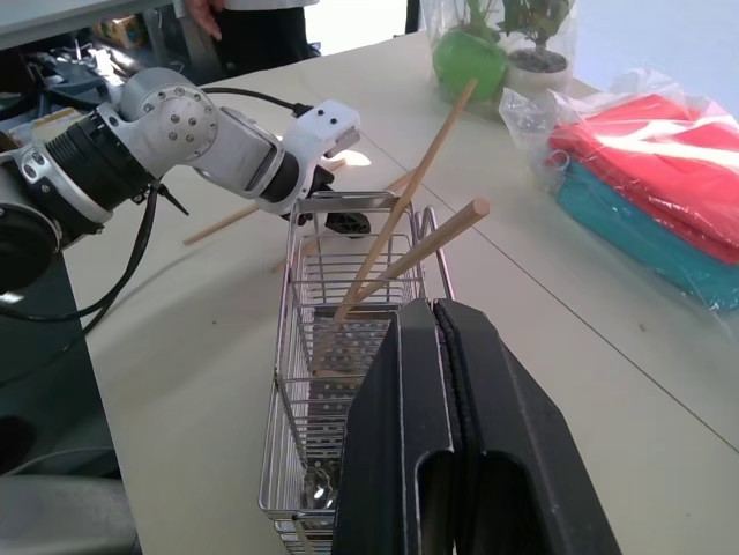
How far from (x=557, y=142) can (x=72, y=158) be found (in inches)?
17.89

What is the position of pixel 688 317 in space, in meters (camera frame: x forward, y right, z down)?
(0.424, 0.303, 0.038)

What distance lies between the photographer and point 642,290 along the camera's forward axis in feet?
1.465

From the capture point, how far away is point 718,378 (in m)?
0.380

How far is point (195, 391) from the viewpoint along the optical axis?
14.35 inches

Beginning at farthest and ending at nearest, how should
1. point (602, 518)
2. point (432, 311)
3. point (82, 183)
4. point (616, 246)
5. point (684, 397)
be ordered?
point (616, 246) > point (684, 397) > point (82, 183) > point (432, 311) > point (602, 518)

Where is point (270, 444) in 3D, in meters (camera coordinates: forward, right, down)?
(0.197, -0.041, 0.073)

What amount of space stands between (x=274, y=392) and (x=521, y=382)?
0.483 feet

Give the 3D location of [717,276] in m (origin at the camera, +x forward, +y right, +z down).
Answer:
(0.407, 0.317, 0.000)

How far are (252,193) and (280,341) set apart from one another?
0.191 m

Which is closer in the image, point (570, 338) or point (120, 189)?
point (120, 189)

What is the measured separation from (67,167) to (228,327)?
0.181m

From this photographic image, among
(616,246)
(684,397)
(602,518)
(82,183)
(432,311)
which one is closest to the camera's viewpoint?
(602,518)

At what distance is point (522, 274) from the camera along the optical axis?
462 millimetres

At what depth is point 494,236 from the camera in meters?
0.499

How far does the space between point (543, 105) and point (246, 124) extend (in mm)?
343

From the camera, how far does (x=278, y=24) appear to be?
0.982 meters

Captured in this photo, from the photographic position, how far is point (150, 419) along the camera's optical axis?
0.348 m

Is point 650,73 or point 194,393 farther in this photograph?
point 650,73

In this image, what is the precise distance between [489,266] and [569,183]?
5.66 inches

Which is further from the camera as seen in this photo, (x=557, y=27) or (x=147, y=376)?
(x=557, y=27)

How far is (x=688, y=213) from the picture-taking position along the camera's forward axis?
408 mm

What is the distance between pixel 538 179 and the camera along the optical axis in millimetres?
547
